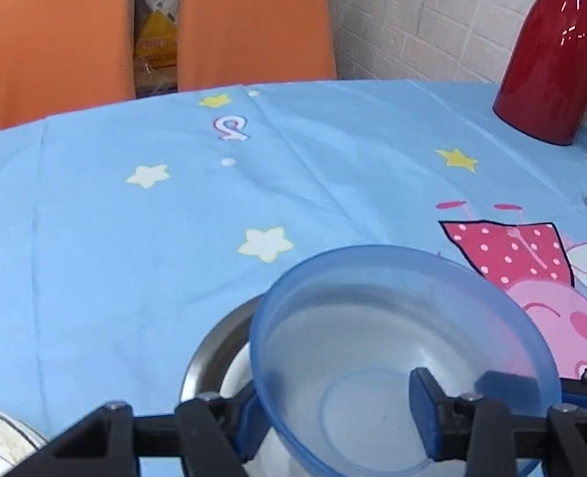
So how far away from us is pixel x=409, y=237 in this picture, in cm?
32.5cm
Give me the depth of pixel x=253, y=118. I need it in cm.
45.4cm
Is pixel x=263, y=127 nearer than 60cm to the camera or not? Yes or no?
Yes
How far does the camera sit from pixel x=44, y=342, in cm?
22.5cm
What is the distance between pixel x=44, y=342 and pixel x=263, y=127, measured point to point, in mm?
303mm
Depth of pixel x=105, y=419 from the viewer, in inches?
3.3in
